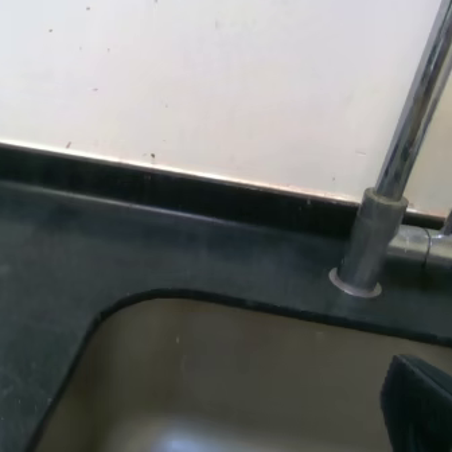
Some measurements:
(1) How far is the faucet at pixel (415, 128) from my fingertips, in centimetres? Tell me briefly.
Solution: From the end effector fingertips to the faucet at pixel (415, 128) it is 33.8 centimetres.
